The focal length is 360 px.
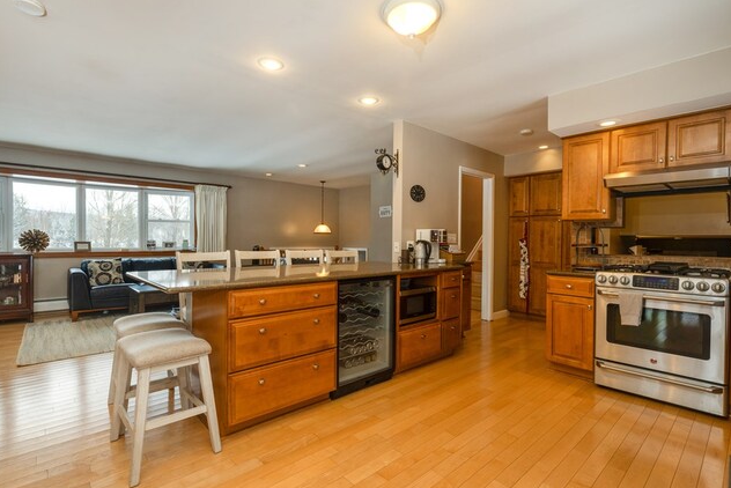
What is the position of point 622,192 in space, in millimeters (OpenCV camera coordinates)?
(2356, -471, 3314)

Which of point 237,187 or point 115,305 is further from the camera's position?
point 237,187

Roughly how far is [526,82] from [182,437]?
11.3 feet

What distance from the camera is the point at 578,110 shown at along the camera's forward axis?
3.01 m

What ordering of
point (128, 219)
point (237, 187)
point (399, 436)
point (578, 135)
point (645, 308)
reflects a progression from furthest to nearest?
point (237, 187) → point (128, 219) → point (578, 135) → point (645, 308) → point (399, 436)

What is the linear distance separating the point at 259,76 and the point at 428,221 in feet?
7.47

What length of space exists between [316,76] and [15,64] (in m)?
2.18

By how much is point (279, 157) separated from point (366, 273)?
3.75 meters

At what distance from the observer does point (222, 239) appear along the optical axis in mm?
6941

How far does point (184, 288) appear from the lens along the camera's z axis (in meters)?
1.76

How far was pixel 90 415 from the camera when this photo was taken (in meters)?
2.34

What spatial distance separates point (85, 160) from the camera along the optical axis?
5.63 m

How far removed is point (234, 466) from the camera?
1812 mm

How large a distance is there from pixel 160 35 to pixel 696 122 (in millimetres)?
3793

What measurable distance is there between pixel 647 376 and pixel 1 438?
4.15 meters

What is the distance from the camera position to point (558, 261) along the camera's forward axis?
4.91m

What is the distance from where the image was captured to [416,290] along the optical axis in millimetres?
3134

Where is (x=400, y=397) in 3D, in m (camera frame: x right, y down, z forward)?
(0.26, 1.12, 2.64)

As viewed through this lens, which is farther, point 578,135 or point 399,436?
point 578,135

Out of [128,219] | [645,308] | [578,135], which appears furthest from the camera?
[128,219]

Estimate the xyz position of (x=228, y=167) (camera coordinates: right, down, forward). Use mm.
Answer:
(-2474, -1387, 6529)

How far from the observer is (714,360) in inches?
93.5
